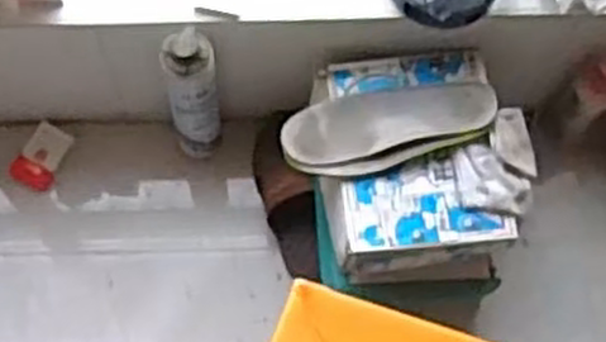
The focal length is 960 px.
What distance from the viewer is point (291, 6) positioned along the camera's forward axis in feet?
3.813

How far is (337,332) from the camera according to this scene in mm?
491

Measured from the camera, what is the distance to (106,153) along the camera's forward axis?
4.638ft

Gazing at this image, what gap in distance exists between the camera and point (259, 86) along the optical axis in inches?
52.72

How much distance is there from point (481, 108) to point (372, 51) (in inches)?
6.96

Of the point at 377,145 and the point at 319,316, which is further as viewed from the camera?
the point at 377,145

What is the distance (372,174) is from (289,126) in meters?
0.120

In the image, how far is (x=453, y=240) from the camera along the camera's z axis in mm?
1167

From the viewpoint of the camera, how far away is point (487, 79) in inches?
48.55

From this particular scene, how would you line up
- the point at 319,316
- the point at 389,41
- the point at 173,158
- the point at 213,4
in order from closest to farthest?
the point at 319,316 < the point at 213,4 < the point at 389,41 < the point at 173,158

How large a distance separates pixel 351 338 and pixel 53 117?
3.300ft

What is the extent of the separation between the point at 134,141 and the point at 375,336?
966 mm

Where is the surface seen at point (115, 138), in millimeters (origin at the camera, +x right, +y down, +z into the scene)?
(-277, -48, 1408)

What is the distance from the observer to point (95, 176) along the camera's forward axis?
4.691 feet

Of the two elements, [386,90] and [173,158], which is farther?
[173,158]

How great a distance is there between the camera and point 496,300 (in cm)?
134.0

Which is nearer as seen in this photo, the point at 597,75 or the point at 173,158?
the point at 597,75

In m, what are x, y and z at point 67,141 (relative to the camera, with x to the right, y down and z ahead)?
(-0.348, -0.044, 1.403)

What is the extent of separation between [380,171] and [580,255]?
1.388 ft

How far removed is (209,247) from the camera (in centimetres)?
136.4

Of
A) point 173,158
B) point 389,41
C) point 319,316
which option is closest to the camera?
point 319,316

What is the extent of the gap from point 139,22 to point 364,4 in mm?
275

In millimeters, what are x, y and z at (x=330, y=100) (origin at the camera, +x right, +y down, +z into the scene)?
(35, -89, 1211)
